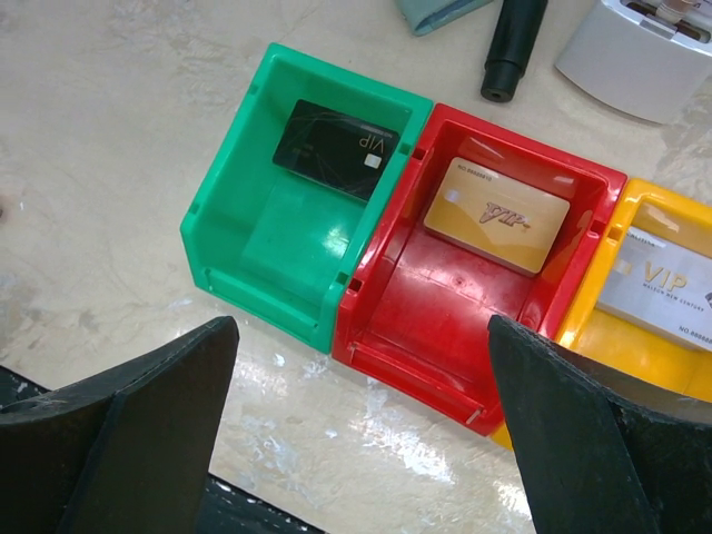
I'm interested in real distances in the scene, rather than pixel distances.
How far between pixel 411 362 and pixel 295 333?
85 millimetres

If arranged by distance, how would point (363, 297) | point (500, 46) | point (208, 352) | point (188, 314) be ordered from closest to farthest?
point (208, 352) < point (363, 297) < point (500, 46) < point (188, 314)

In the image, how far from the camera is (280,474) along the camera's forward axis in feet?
1.131

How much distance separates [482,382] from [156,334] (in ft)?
0.892

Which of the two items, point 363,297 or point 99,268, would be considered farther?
point 99,268

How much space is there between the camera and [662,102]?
299 millimetres

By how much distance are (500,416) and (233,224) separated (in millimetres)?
231

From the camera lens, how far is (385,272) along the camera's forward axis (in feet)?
1.007

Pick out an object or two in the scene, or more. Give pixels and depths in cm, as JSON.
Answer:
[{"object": "red bin", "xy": [445, 334], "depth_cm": 32.9}, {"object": "pale greyish card", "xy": [668, 289], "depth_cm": 28.0}, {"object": "green bin", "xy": [228, 228], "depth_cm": 32.8}, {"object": "dark card", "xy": [334, 148], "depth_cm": 32.7}, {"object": "tan-orange card", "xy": [497, 214], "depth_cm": 30.3}, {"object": "yellow bin", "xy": [640, 200], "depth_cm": 24.5}]

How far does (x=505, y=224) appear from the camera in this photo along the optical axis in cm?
30.2

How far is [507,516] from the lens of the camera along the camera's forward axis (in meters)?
0.313

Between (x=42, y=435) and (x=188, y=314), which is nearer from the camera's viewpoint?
(x=42, y=435)

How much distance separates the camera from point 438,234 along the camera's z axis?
0.321 meters

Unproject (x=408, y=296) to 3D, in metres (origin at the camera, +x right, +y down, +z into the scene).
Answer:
(0.034, 0.017, 0.336)

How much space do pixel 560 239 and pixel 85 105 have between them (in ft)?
1.422

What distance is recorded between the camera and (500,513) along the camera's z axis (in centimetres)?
31.5

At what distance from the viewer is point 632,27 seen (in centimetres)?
26.5

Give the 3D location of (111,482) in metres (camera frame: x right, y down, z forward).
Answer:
(-0.045, 0.037, 0.076)
